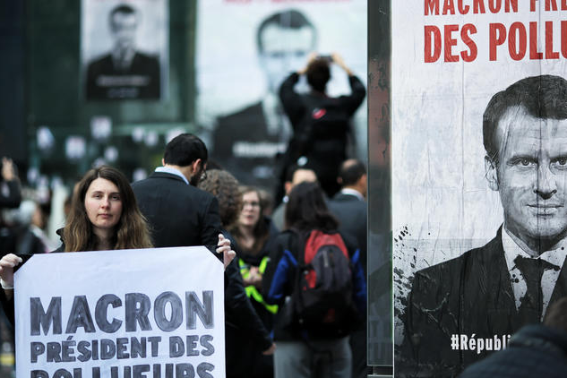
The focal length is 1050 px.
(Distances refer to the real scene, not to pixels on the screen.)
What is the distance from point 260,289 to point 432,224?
8.53 ft

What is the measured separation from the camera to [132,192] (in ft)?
16.9

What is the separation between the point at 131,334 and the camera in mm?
4959

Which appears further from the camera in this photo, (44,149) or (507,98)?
(44,149)

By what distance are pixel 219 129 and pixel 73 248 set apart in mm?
15469

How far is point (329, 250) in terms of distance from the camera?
276 inches

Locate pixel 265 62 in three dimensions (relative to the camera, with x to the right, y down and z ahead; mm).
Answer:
(-351, -2483, 20511)

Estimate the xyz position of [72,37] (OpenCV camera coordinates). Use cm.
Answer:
(-428, -307, 2128)

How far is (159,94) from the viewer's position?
20855 mm

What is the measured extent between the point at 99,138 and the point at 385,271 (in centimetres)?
1666

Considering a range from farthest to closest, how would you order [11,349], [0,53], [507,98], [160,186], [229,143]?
[0,53]
[229,143]
[11,349]
[160,186]
[507,98]

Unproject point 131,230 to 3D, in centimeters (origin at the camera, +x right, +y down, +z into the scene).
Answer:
(-74, 20, 510)

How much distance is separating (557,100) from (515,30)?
39cm

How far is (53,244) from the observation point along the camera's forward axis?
51.2ft

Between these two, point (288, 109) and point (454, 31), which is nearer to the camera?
point (454, 31)

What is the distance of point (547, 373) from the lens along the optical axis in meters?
3.36

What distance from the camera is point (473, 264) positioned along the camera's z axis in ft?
16.5

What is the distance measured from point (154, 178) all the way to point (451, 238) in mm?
1854

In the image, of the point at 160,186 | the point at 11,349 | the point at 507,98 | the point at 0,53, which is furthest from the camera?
the point at 0,53

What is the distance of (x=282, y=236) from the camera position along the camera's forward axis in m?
7.17

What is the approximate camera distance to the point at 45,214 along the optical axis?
1270 cm

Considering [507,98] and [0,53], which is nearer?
[507,98]

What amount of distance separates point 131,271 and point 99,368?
47cm
